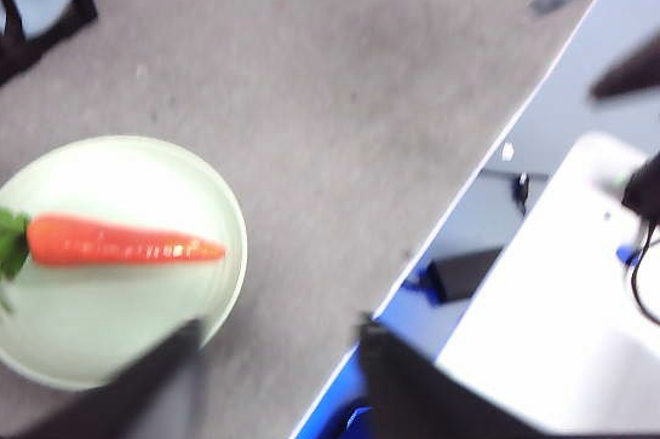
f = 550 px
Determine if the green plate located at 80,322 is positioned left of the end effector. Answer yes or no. Yes
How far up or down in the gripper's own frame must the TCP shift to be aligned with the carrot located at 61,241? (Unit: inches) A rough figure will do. 3 in down
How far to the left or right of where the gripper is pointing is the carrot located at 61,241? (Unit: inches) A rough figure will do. 6 in to the left
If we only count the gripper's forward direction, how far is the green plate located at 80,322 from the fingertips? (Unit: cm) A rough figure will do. Roughly 24 cm
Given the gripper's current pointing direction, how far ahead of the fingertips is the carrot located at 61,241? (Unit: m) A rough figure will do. Roughly 0.25 m
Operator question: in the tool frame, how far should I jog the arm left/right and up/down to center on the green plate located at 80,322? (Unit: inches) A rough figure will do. 6 in to the left, 5 in down
